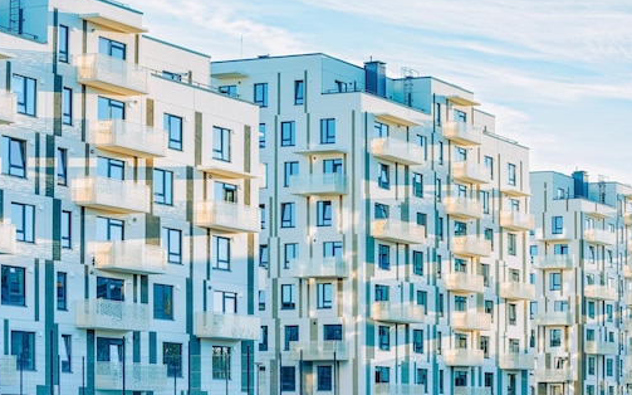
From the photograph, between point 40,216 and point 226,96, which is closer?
point 40,216

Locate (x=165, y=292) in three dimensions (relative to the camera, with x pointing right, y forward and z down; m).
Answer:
(-7.12, 70.72, 4.48)

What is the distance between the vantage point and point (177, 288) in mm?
71411

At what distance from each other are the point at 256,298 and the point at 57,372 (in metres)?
16.4

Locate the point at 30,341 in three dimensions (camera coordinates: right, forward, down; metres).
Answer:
(-11.73, 61.51, 5.92)

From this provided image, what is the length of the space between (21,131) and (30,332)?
8.35m

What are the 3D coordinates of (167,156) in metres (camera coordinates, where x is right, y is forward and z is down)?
(-7.09, 71.51, -1.95)

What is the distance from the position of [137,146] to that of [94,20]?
5.95m

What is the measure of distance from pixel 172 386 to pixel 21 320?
35.6 feet

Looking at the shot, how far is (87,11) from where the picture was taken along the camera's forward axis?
2577 inches

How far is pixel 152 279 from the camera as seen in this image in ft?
228

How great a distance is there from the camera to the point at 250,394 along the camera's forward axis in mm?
74594

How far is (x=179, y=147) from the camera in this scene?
2847 inches

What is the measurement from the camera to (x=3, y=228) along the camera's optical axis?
195 ft

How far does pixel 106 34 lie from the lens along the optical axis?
2659 inches

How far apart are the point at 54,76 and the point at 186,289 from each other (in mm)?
13431

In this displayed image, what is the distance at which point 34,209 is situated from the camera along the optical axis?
63.0 metres

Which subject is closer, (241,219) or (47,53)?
(47,53)

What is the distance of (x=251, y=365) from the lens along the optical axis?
75890 mm

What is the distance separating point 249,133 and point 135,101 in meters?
9.35
